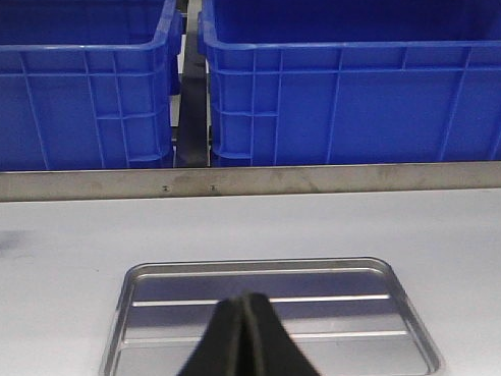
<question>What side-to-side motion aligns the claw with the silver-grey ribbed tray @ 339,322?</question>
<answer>right by 8 centimeters</answer>
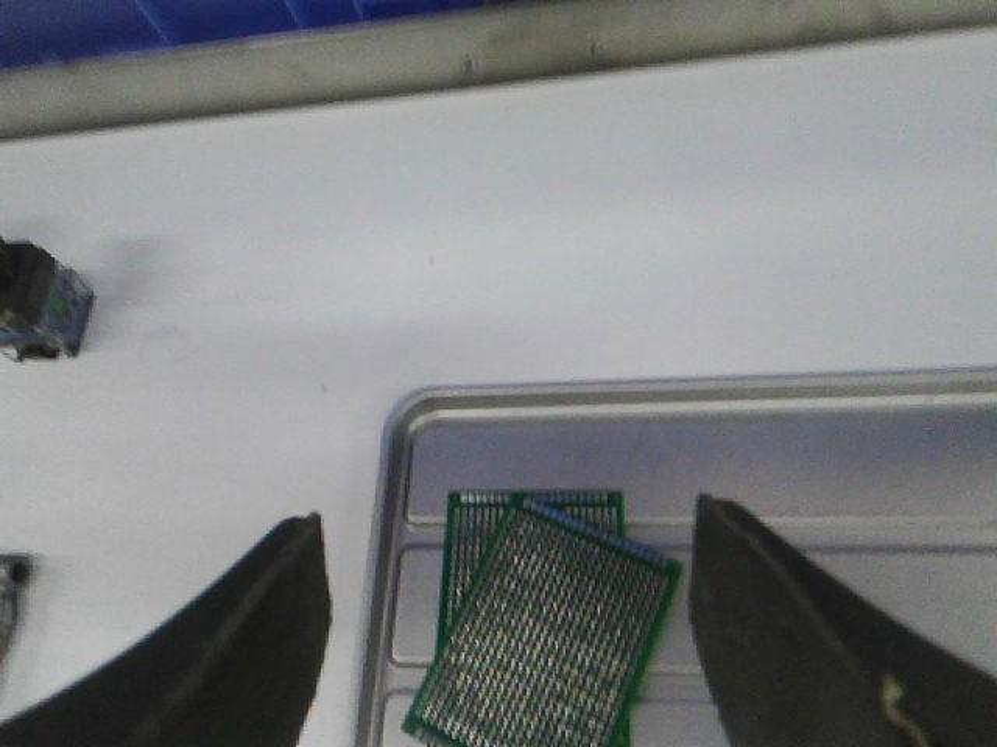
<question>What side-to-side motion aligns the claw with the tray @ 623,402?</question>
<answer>right by 4 centimeters</answer>
